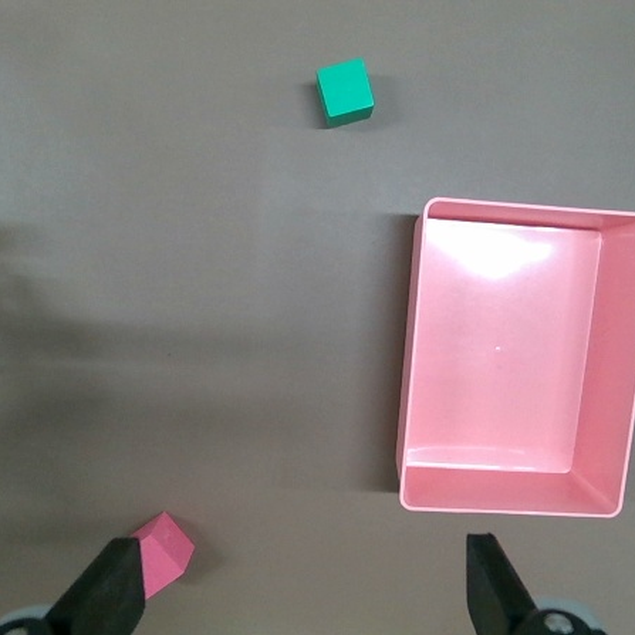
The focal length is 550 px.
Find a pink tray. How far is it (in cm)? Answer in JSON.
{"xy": [529, 313], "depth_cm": 65.2}
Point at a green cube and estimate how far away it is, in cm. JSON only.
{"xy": [345, 93], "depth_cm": 55.9}
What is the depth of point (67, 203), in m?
0.61
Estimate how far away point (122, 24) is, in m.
0.59
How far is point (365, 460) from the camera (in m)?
0.67
